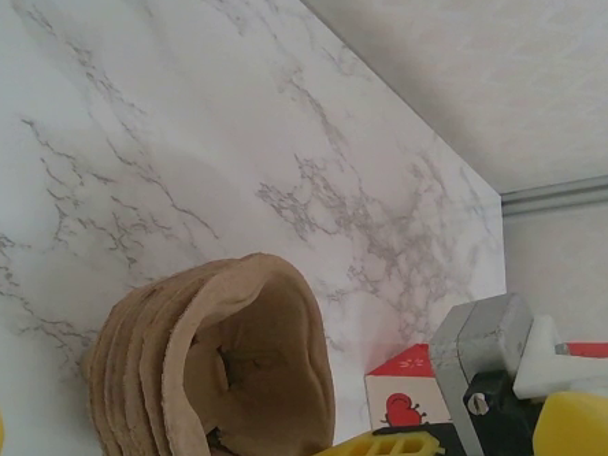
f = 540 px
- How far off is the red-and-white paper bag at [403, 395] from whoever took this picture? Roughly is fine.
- Estimated at 0.41 metres.
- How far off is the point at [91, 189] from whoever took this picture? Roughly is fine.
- Estimated at 0.24 metres.
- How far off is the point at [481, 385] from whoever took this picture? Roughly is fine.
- Estimated at 0.15 metres.
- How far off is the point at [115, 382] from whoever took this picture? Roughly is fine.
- Estimated at 0.18 metres.
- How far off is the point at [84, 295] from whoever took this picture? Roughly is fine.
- Estimated at 0.23 metres.
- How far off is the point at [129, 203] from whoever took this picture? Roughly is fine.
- Estimated at 0.26 metres.
